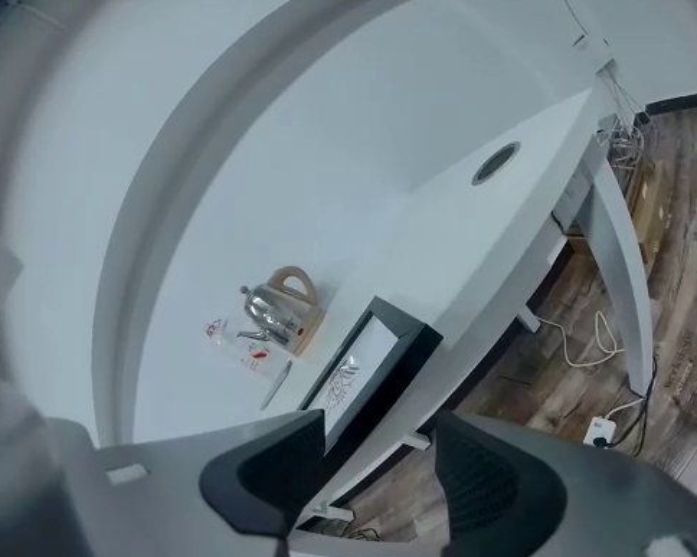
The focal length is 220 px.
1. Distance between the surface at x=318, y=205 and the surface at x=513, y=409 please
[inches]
39.3 in
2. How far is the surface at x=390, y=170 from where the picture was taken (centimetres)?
63.5 cm
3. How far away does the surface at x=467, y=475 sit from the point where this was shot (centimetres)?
5.2 cm
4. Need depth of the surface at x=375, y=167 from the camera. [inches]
24.9 in
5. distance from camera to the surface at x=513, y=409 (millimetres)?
577 mm
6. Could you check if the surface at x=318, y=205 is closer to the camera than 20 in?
No
